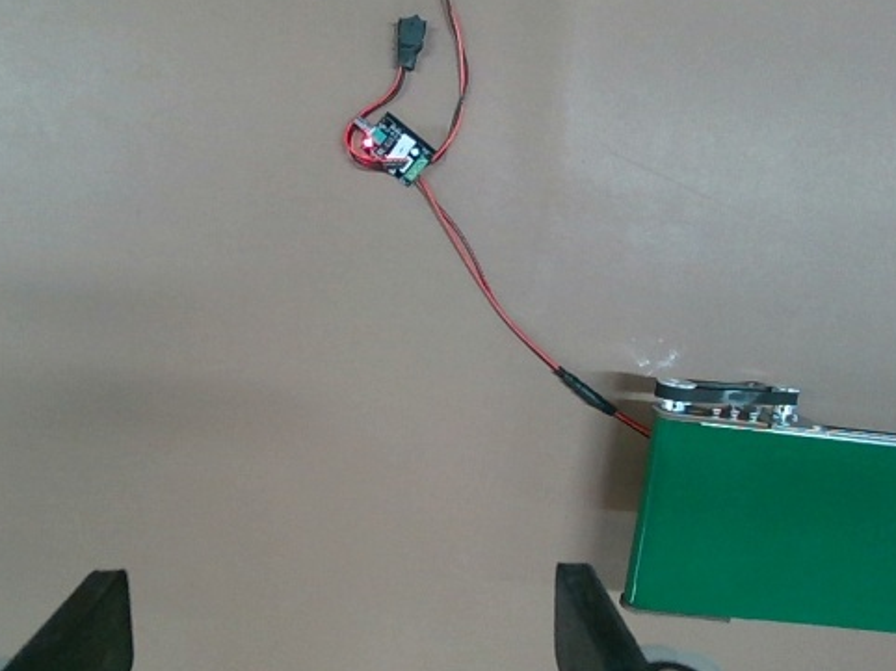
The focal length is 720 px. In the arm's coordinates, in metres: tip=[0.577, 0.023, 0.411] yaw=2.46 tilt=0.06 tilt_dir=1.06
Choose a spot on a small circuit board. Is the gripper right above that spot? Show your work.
Small circuit board: pixel (393, 144)
Spot straight below the gripper: (375, 313)
Gap right in the image ≈ 0.017 m
Gap up in the image ≈ 0.132 m
Image right, in the arm's axes = (cos(yaw), sin(yaw)) = (cos(2.46), sin(2.46)) = (-0.777, 0.630)
Image up, in the arm's axes = (-sin(yaw), cos(yaw)) = (-0.630, -0.777)
Move = gap right × image right + gap up × image up = 0.017 × (-0.777, 0.630) + 0.132 × (-0.630, -0.777) = (-0.096, -0.092) m
Goal = tip + move = (0.577, 0.023) + (-0.096, -0.092) = (0.481, -0.069) m
Distance to move = √((-0.096)² + (-0.092)²) = 0.133 m
Lined up (within 0.02 m)? 0.133 ≥ 0.02, so no
